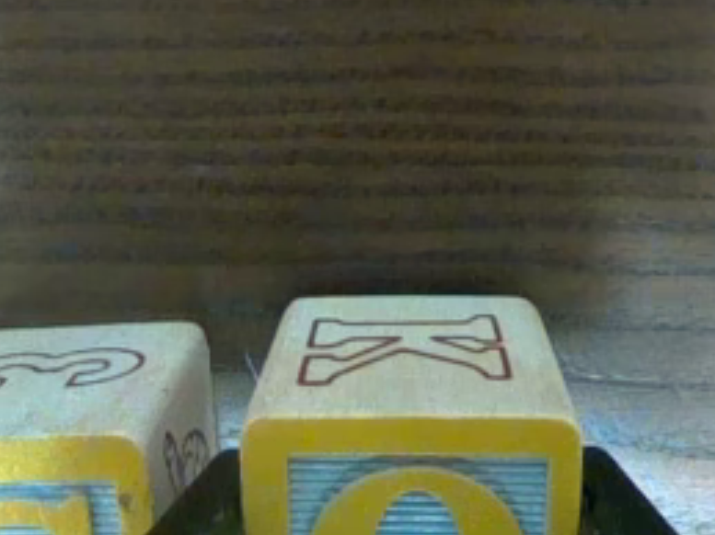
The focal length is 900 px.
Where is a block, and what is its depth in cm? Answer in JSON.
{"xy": [415, 437], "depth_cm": 7.5}
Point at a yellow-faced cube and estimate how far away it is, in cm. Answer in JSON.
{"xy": [9, 475], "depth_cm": 8.1}
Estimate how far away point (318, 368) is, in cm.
8.5
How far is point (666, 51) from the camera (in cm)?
10.5
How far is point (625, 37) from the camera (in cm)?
10.4
